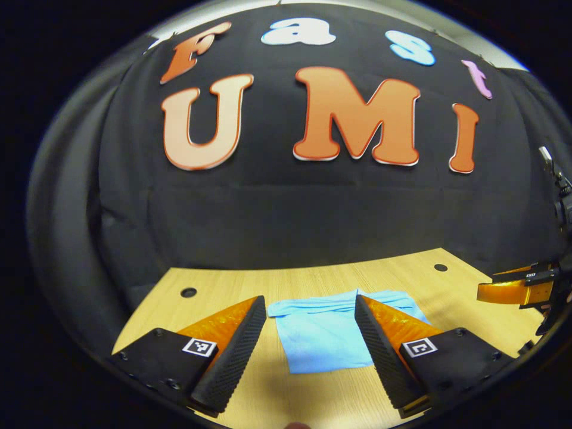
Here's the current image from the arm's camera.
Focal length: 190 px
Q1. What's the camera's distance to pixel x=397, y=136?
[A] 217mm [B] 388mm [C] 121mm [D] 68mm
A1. [B] 388mm

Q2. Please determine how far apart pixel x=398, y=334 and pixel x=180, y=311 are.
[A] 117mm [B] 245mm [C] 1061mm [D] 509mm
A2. [D] 509mm

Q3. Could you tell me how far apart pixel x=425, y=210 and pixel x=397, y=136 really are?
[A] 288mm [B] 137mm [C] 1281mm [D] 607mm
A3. [A] 288mm

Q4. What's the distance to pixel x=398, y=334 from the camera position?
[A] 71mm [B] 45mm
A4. [A] 71mm

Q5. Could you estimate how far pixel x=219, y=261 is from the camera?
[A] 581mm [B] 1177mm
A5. [A] 581mm

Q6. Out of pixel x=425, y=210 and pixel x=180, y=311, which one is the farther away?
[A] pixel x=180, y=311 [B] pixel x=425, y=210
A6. [B] pixel x=425, y=210

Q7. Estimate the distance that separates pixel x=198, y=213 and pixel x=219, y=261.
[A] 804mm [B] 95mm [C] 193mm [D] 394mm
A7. [C] 193mm

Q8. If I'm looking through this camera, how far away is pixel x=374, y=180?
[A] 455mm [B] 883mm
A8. [A] 455mm

